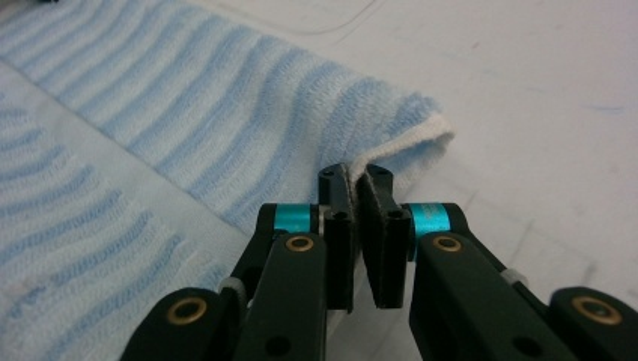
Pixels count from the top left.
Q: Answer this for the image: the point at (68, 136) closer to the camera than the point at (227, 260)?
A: No
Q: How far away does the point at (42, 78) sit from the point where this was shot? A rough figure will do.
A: About 7 inches
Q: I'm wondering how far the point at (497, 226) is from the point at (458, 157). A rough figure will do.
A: About 1 inch
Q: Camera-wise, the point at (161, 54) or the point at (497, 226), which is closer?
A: The point at (497, 226)
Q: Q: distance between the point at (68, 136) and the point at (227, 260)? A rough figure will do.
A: About 4 inches
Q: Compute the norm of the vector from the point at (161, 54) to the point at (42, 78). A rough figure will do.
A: About 3 inches
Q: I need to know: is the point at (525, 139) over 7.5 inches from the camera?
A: No
